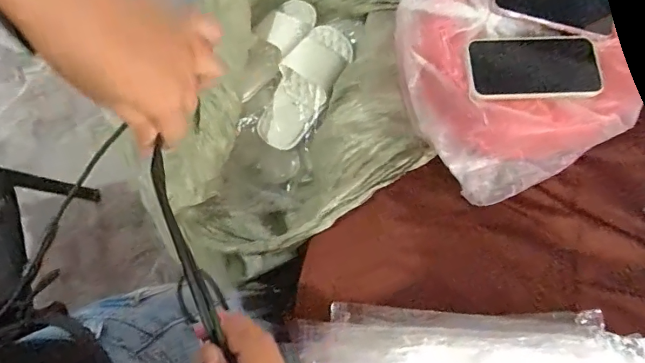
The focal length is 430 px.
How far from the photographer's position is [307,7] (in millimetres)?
784

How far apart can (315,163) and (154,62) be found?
1.339 ft

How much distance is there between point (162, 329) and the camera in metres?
0.357

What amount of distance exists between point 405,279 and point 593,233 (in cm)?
26.4

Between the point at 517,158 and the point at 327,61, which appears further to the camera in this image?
the point at 327,61

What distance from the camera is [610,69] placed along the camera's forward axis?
0.512 metres

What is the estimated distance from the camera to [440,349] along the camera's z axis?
1.631ft

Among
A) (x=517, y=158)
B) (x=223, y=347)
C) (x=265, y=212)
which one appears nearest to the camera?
(x=223, y=347)

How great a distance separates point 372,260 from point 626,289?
333 millimetres

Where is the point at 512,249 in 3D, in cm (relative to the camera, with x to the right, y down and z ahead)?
(26.3, 9.4, 59.2)

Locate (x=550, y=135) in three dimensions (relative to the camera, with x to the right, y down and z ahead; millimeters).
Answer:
(270, -55, 508)

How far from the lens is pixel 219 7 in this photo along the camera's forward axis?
725 millimetres

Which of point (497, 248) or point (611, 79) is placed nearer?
point (611, 79)

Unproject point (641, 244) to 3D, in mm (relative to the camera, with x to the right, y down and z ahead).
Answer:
(437, 87, 588)

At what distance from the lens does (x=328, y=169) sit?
624 millimetres

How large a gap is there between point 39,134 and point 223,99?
869 mm

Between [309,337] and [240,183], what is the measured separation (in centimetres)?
29.2

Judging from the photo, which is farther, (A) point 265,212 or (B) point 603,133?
(A) point 265,212

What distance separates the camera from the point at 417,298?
1.920ft

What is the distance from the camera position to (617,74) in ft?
1.669

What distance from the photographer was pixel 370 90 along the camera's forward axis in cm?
62.5

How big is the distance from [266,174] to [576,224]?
0.470 metres

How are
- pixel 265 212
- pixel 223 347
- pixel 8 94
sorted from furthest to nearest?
pixel 8 94
pixel 265 212
pixel 223 347
